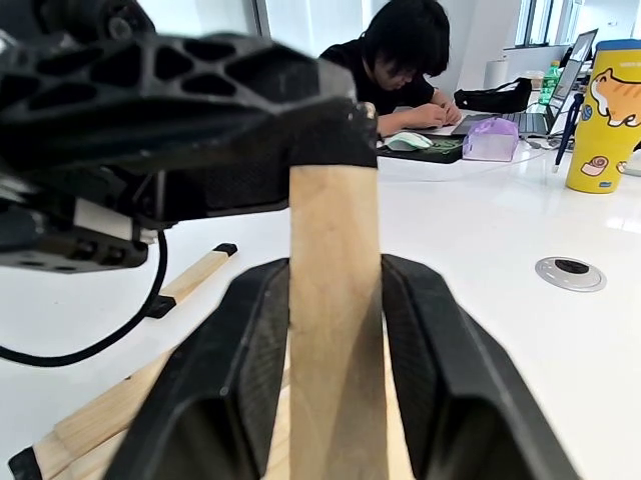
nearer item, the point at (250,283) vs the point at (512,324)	The point at (250,283).
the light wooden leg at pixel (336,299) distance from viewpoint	8.8 centimetres.
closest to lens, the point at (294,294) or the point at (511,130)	The point at (294,294).
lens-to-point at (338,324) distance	8.7 centimetres.
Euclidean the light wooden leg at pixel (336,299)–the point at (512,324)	23.5 centimetres.
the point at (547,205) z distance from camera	44.7 centimetres.
